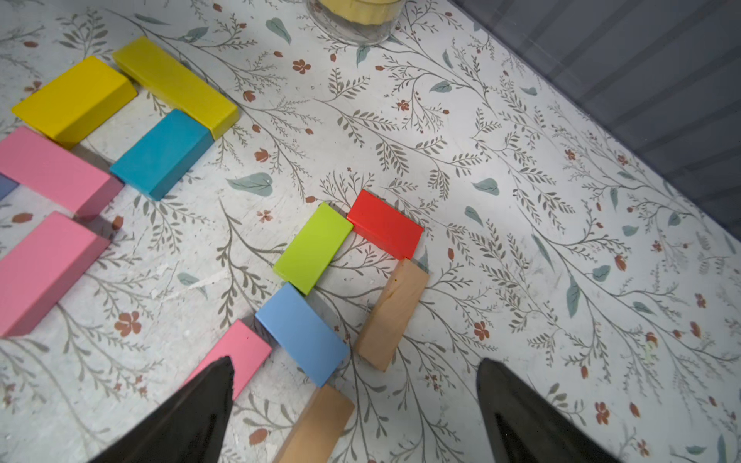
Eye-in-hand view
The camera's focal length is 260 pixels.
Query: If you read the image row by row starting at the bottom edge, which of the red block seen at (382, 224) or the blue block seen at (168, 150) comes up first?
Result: The red block.
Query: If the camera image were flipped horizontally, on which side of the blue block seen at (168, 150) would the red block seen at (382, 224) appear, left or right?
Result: Left.
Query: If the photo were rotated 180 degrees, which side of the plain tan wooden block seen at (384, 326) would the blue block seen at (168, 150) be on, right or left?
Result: Right.
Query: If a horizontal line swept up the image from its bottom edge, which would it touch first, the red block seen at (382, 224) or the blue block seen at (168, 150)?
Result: The red block.
